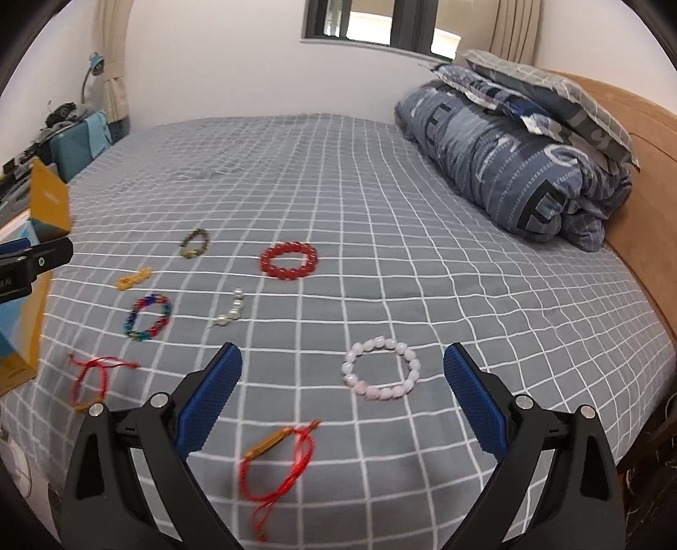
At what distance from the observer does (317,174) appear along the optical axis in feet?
2.115

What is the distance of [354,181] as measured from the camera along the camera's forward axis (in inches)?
24.61

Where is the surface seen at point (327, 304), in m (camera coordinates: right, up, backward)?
(-0.021, -0.033, -0.293)

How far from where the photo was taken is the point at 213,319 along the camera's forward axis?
25.4 centimetres

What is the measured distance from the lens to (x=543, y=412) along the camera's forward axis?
0.056m

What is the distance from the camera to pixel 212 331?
0.243m

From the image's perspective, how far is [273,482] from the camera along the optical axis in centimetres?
14.4

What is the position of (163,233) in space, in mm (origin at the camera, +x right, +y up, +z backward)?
(-316, 72, -367)

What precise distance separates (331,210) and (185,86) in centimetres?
113.8

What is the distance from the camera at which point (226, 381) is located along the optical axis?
0.093m

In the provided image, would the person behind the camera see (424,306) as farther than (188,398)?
Yes

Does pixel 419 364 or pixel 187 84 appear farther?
pixel 187 84

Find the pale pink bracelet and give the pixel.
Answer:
(381,368)

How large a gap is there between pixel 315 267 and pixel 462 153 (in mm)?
523

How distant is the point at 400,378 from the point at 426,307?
10.4 cm

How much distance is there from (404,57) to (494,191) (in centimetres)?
86.2

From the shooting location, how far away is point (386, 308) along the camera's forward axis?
29.8 cm

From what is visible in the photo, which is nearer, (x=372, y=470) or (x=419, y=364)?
(x=372, y=470)
